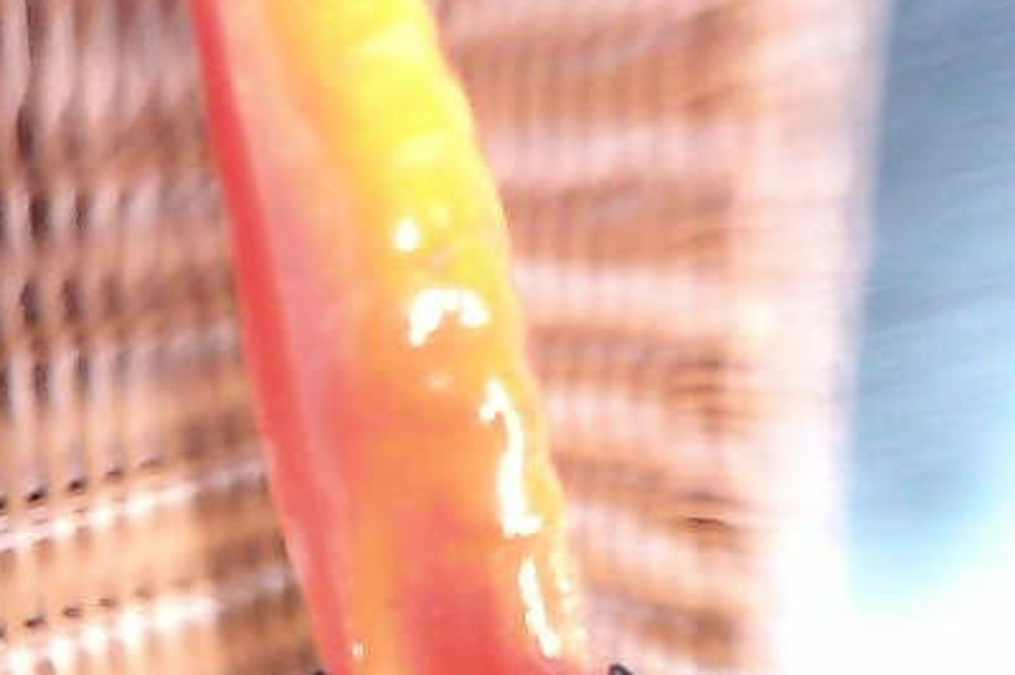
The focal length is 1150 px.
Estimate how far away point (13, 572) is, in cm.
17.7
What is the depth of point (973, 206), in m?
0.29
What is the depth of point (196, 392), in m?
0.19
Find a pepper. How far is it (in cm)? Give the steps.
Location: (417, 496)
Edges: (274, 494), (546, 445)
Span in pixels = √((546 − 274)² + (494 − 445)²) = 276 px
Physical span ≈ 3.1 cm
Distance from the camera = focal length × physical span / span in pixels = 1150 × 3.1 / 276 = 12.9 cm
